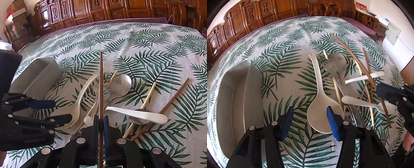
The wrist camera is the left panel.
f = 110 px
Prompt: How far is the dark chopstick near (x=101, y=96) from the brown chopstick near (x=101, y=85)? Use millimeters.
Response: approximately 20 mm

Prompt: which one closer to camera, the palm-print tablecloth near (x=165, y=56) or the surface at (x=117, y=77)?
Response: the surface at (x=117, y=77)

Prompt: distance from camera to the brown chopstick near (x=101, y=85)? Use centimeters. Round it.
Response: approximately 17 cm

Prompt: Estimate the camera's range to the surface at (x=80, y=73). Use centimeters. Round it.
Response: approximately 29 cm

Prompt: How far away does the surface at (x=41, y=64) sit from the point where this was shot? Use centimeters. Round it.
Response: approximately 34 cm

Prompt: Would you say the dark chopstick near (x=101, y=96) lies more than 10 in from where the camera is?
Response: no

